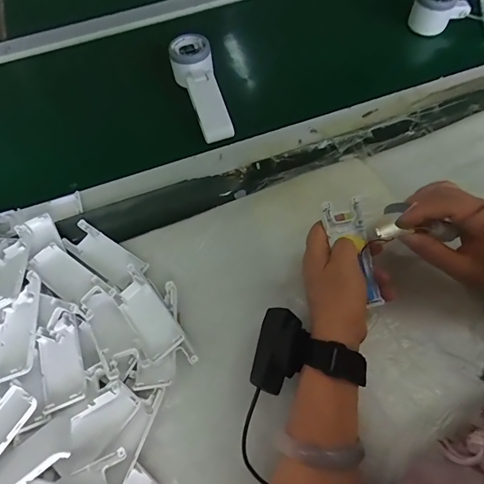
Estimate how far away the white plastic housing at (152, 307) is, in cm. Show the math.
Edge pixels: (129, 265), (181, 342)
Actual span ~ 9.3 cm
Apparent span = sqrt((181 - 129)**2 + (342 - 265)**2) = 93 px
Focal length ~ 390 px
Distance = focal length * actual span / apparent span = 390 * 9.3 / 93 = 39.0 cm
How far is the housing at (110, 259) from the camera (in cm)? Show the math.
Edge pixels: (77, 224), (145, 271)
Actual span ~ 9.4 cm
Apparent span = sqrt((145 - 77)**2 + (271 - 224)**2) = 83 px
Distance = focal length * actual span / apparent span = 390 * 9.4 / 83 = 44.2 cm
